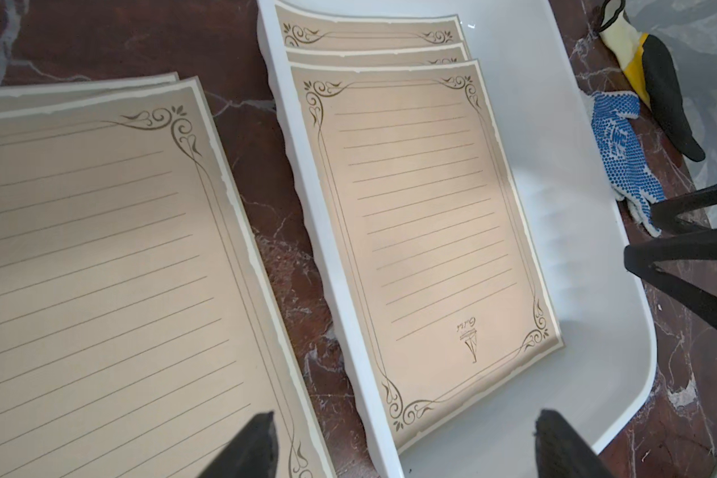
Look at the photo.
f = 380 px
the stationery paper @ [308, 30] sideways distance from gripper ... left: 7.1 cm
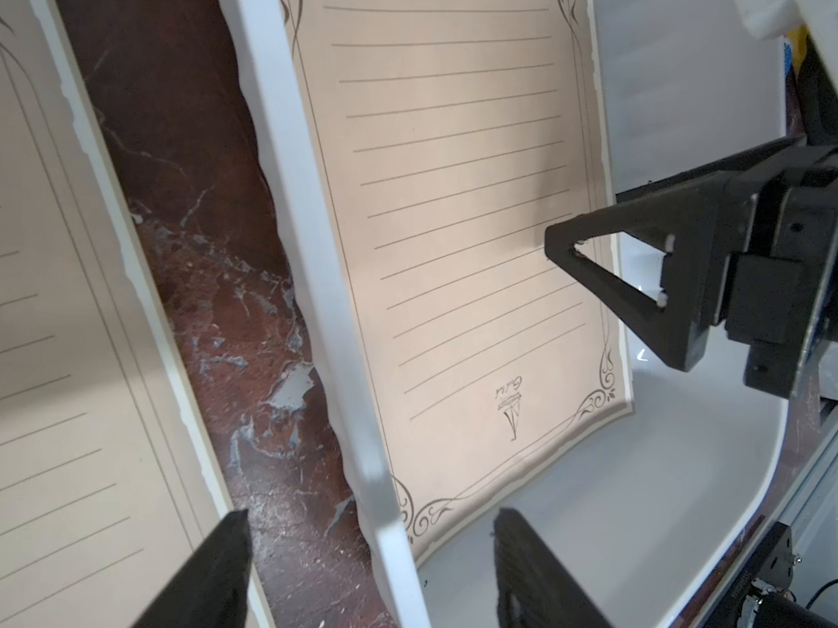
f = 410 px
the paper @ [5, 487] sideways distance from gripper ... left: 10.8 cm
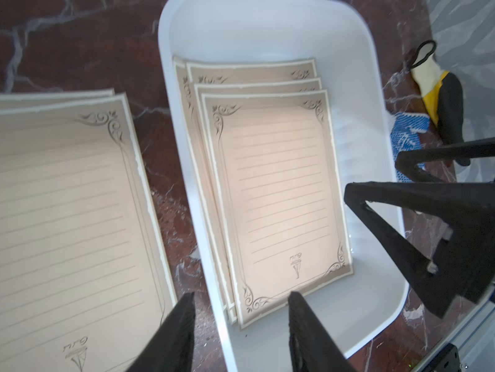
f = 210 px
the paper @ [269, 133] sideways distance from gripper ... right: 3.5 cm
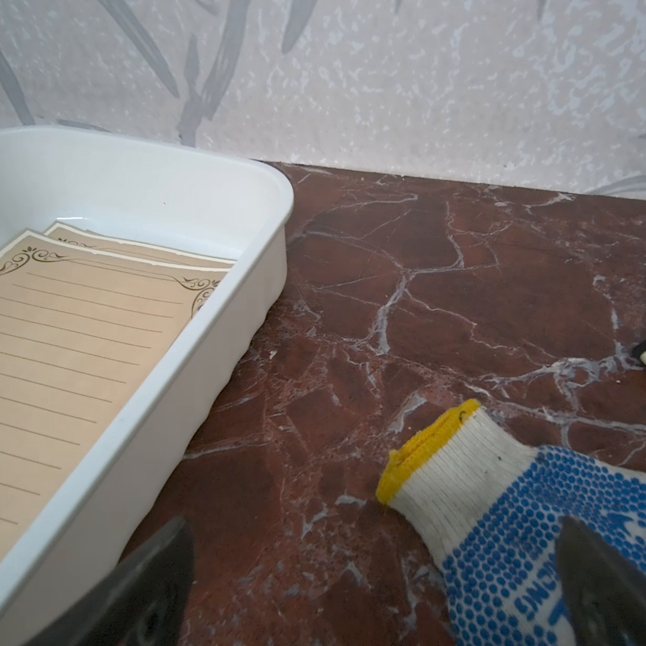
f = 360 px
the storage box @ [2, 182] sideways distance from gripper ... left: 25.7 cm
